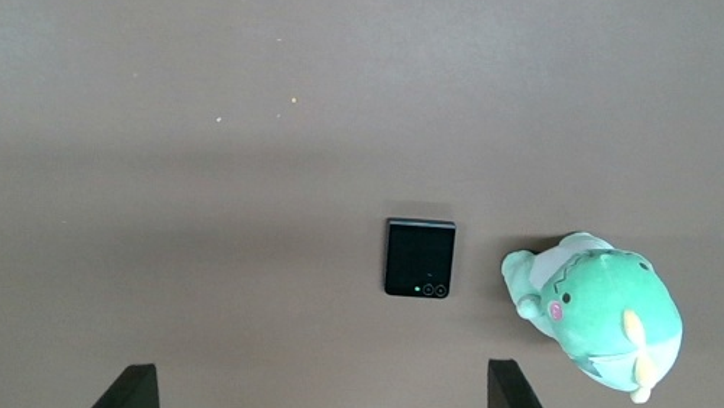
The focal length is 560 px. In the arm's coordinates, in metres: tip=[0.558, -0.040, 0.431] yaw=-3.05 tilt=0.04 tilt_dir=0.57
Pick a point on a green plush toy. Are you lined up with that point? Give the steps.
Green plush toy: pixel (596, 297)
Where the gripper would land: (359, 170)
Offset right in the picture ≈ 0.188 m
Offset up in the picture ≈ -0.077 m
Picture right, in the arm's axes = (cos(yaw), sin(yaw)) = (cos(-3.05), sin(-3.05)) = (-0.996, -0.091)
Picture up, in the arm's axes = (-sin(yaw), cos(yaw)) = (0.091, -0.996)
Move = offset right · picture right + offset up · picture up = 0.188 · (-0.996, -0.091) + (-0.077) · (0.091, -0.996) = (-0.194, 0.060) m
New position = tip + move = (0.558, -0.040) + (-0.194, 0.060) = (0.364, 0.020) m
Distance to move = √((-0.194)² + 0.060²) = 0.203 m
Lined up (within 0.02 m)? 0.203 ≥ 0.02, so no
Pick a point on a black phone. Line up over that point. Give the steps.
Black phone: pixel (419, 245)
Where the gripper would land: (359, 170)
Offset right in the picture ≈ 0.063 m
Offset up in the picture ≈ -0.079 m
Picture right, in the arm's axes = (cos(yaw), sin(yaw)) = (cos(-3.05), sin(-3.05)) = (-0.996, -0.091)
Picture up, in the arm's axes = (-sin(yaw), cos(yaw)) = (0.091, -0.996)
Move = offset right · picture right + offset up · picture up = 0.063 · (-0.996, -0.091) + (-0.079) · (0.091, -0.996) = (-0.070, 0.073) m
New position = tip + move = (0.558, -0.040) + (-0.070, 0.073) = (0.488, 0.033) m
Distance to move = √((-0.070)² + 0.073²) = 0.101 m
Lined up already (within 0.02 m)? 0.101 ≥ 0.02, so no
